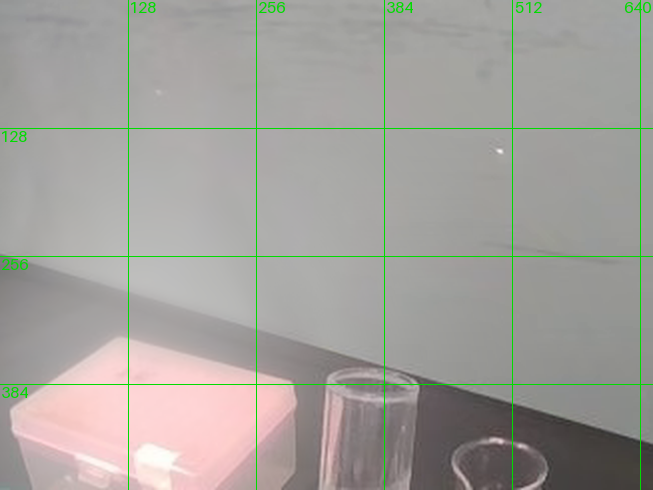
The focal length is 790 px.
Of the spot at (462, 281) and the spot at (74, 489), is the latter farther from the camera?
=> no
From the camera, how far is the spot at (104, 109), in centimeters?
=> 96.3
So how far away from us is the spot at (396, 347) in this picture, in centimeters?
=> 85.5
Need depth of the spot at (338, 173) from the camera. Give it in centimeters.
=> 81.2
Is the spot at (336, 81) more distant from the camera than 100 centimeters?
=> no
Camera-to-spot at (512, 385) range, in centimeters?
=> 79.0
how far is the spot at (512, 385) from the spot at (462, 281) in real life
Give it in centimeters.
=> 11.8
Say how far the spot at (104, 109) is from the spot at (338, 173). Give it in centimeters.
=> 33.5
